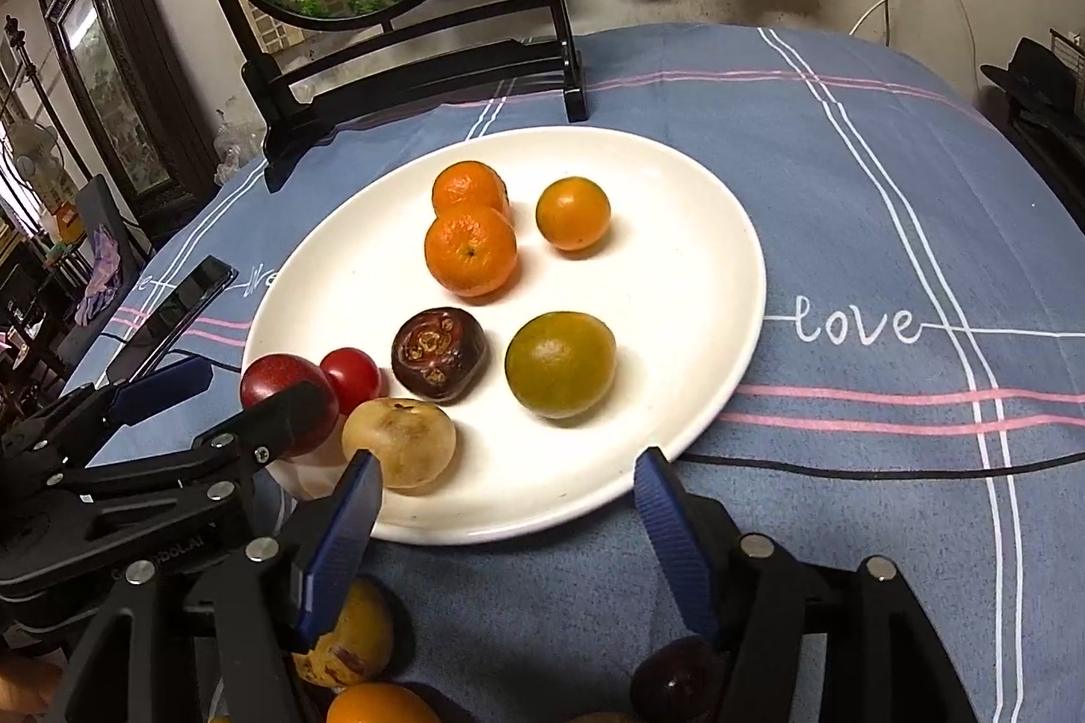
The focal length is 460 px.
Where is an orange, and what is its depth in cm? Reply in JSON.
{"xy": [470, 247], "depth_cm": 20.5}
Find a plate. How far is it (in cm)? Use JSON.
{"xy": [677, 274], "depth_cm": 20.3}
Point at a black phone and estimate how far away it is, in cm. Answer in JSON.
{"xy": [212, 274], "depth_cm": 34.0}
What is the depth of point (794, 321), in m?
0.17
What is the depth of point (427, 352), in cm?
18.7
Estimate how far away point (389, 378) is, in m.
0.21
